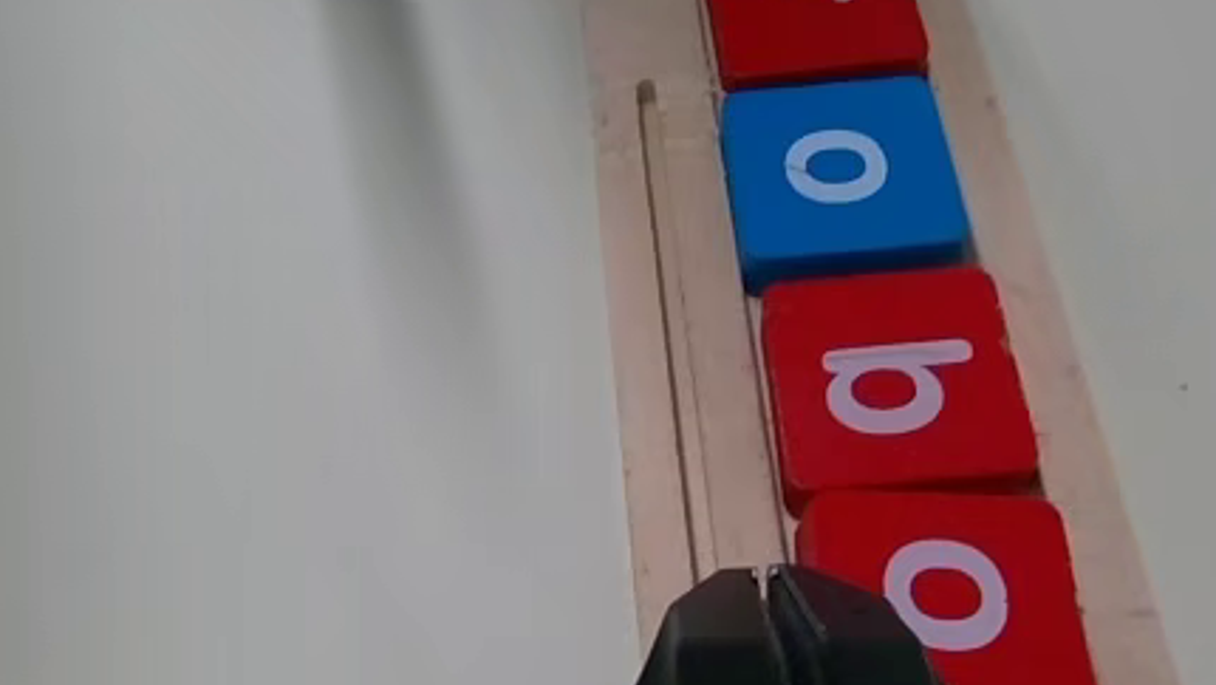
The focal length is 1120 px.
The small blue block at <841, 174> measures 3.2 cm across.
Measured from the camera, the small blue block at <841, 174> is 15.8 cm away.
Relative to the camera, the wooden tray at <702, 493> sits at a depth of 14.7 cm.
